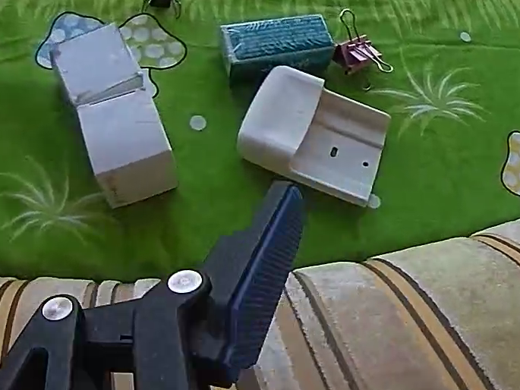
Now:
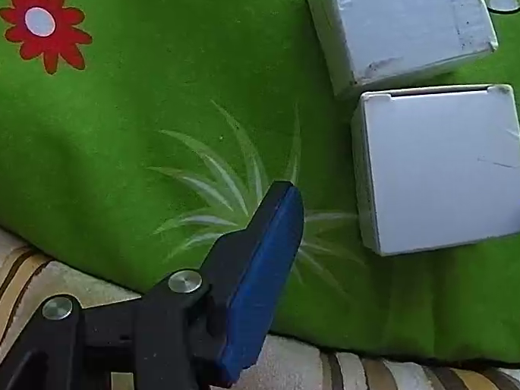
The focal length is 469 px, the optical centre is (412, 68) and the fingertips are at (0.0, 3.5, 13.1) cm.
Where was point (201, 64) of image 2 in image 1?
[12, 135]
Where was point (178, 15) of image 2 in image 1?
out of view
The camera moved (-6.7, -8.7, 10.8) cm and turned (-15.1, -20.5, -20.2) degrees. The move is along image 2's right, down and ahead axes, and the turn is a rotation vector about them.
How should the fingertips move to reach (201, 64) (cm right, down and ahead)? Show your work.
In image 1: (12, 135)
Lens distortion: too large to triangulate
Depth by eye ≈ 14.3 cm
Right of the camera ≈ -6.9 cm
Down from the camera ≈ -0.1 cm
From the fingertips = (right, down, depth) - fingertips = (-6.9, -0.1, 14.3) - (0.0, 3.5, 13.1) = (-6.9, -3.6, 1.2) cm
Between the fingers? no
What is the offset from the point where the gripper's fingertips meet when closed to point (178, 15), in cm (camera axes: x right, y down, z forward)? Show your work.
In image 1: out of view, so can't triangulate
Depth by eye ≈ 14.4 cm
Right of the camera ≈ -7.9 cm
Down from the camera ≈ -1.8 cm
From the fingertips = (right, down, depth) - fingertips = (-7.9, -1.8, 14.4) - (0.0, 3.5, 13.1) = (-7.9, -5.3, 1.3) cm
Between the fingers? no
